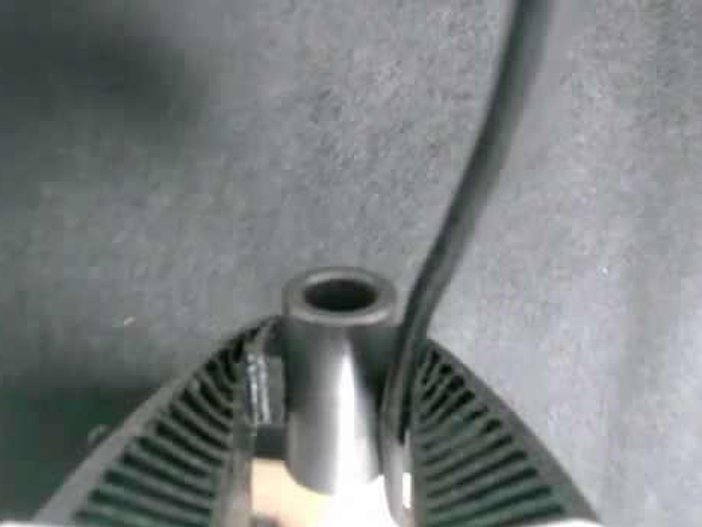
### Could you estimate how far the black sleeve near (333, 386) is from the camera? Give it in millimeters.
In this image, the depth of the black sleeve near (333, 386) is roughly 113 millimeters.

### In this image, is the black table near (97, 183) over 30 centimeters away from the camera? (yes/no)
No.

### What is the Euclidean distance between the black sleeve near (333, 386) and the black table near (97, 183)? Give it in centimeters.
Measured point to point, the black sleeve near (333, 386) and the black table near (97, 183) are 13.6 centimeters apart.

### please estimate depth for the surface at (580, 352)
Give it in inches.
From where the picture was taken, the surface at (580, 352) is about 8.7 inches away.

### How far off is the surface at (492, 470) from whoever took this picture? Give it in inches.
The estimated depth of the surface at (492, 470) from the camera is 3.6 inches.

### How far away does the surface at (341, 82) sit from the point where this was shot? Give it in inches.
From the lens, the surface at (341, 82) is about 8.2 inches away.

